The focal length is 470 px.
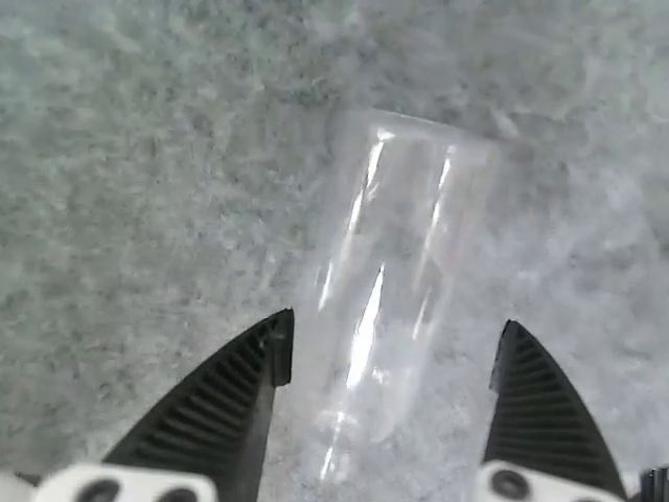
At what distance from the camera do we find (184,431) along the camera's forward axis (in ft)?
0.290

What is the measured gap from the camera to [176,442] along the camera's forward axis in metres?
0.086

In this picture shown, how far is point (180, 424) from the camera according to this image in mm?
90
